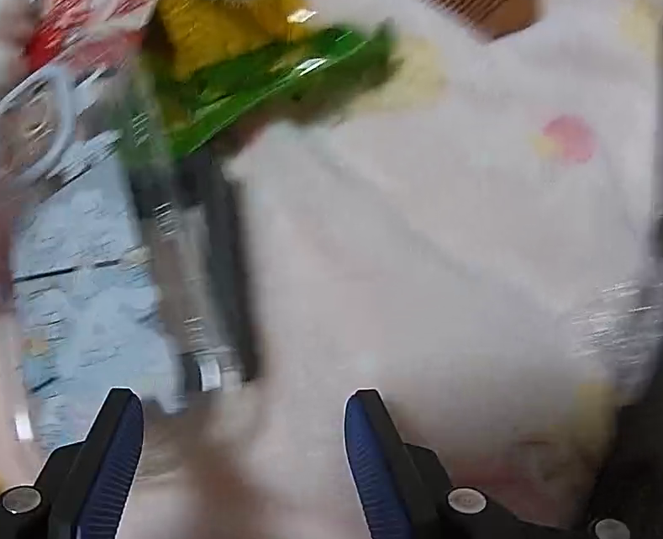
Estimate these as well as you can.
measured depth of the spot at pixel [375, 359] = 13.7 centimetres.
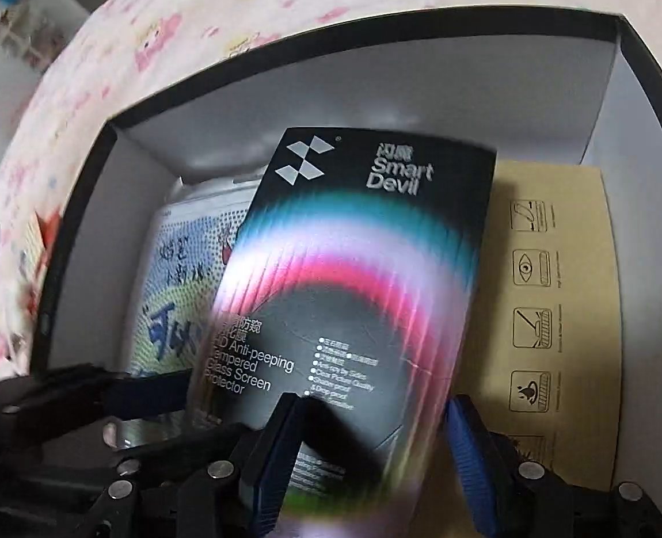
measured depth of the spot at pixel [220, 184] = 22.3 centimetres.
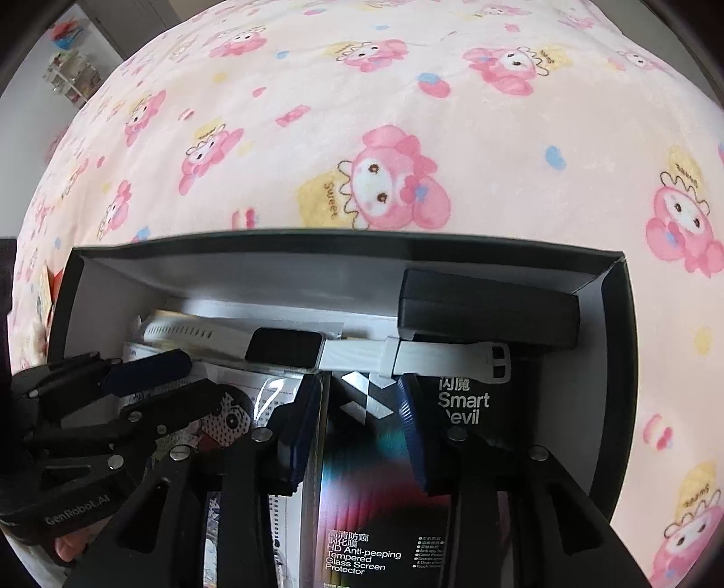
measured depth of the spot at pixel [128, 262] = 13.8 centimetres.
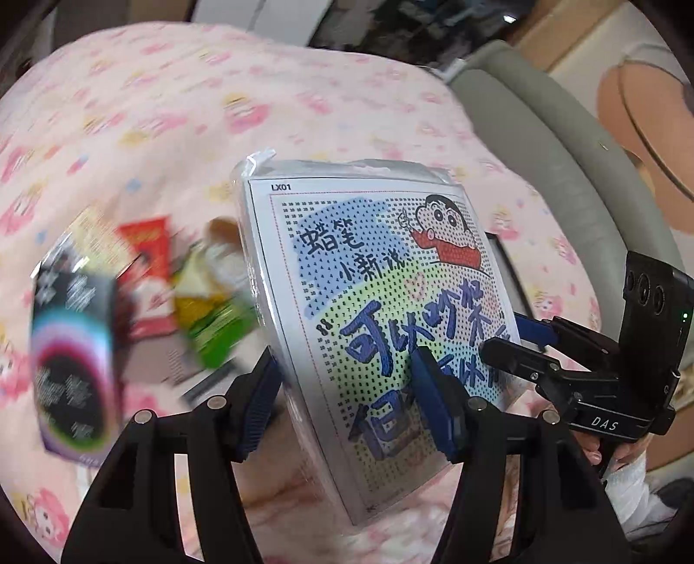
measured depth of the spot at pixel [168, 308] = 21.2 centimetres.
